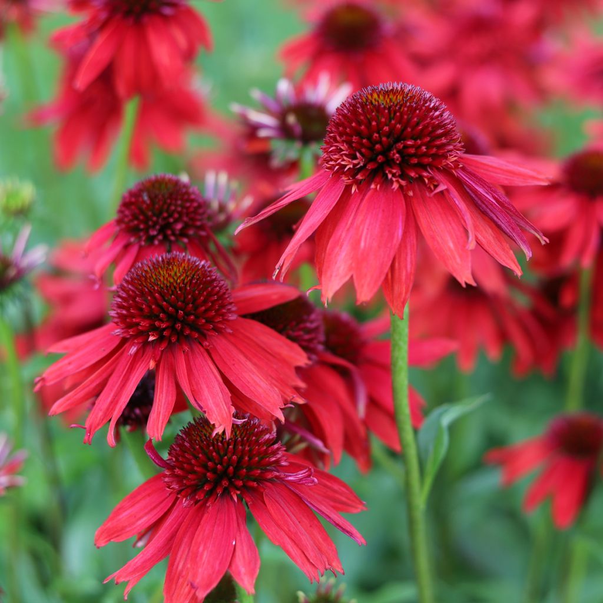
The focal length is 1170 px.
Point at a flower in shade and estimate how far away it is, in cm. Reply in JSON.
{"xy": [401, 196], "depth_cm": 31.0}
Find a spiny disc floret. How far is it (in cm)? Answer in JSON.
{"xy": [391, 136], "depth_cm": 32.0}
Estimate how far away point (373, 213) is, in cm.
30.5
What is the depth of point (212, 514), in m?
0.301
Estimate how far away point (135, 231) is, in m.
0.359
